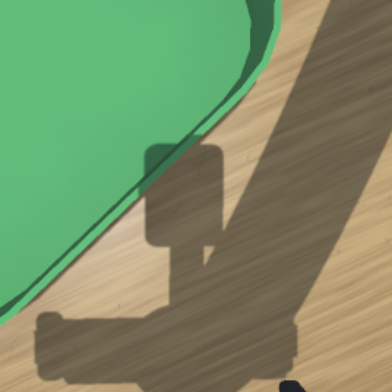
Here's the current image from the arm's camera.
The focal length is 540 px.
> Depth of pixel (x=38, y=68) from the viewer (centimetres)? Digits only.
23.2
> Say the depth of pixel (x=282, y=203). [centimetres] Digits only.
25.3
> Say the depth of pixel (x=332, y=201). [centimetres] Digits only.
25.7
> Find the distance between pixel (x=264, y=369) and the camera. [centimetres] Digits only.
25.6
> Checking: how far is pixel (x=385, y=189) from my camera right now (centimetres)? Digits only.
26.0
